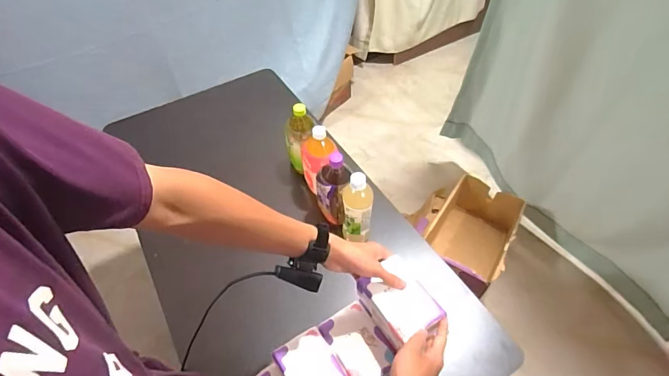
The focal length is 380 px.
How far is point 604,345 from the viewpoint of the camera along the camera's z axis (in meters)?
1.412

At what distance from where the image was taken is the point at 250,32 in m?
1.788

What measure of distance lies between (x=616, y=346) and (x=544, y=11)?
1.222m

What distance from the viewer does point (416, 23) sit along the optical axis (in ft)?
7.470

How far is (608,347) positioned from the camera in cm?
140.2

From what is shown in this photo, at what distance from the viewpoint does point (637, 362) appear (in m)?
1.330

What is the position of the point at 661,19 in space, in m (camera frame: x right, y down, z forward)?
(0.935, -0.480, 1.087)

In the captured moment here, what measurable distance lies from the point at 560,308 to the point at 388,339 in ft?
4.042

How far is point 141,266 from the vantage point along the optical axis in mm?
1584

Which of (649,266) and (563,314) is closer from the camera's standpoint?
(649,266)

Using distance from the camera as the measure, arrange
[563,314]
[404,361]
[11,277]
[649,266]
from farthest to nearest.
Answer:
1. [563,314]
2. [649,266]
3. [404,361]
4. [11,277]

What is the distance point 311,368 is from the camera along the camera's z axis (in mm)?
624

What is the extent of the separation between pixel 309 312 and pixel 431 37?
81.64 inches

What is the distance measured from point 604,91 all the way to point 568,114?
0.141m

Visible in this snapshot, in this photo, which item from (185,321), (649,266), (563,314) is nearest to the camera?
(185,321)

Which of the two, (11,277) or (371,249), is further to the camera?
(371,249)

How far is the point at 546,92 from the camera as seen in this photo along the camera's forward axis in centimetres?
144.9

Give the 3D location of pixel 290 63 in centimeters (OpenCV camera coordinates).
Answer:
(-22.2, -62.5, 191.4)

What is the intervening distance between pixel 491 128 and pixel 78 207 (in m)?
1.640

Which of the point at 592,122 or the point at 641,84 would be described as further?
the point at 592,122

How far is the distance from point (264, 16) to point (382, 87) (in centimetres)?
86.9

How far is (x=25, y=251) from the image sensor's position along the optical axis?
0.260 meters

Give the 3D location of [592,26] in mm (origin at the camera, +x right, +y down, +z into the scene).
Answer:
(824, -516, 1213)
